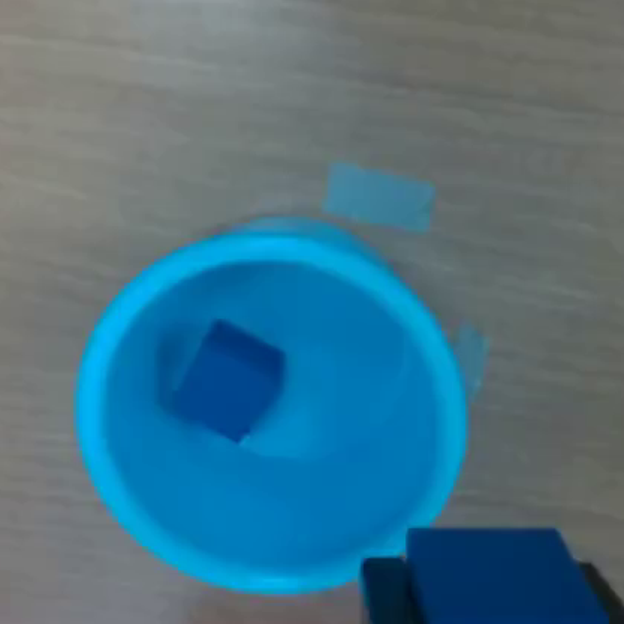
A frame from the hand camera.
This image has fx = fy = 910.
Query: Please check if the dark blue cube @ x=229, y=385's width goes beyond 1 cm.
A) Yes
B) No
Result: A
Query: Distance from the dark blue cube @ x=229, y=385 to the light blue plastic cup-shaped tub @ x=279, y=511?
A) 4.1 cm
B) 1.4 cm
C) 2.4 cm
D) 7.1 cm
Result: A
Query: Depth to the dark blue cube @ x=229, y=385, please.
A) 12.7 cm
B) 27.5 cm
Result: B
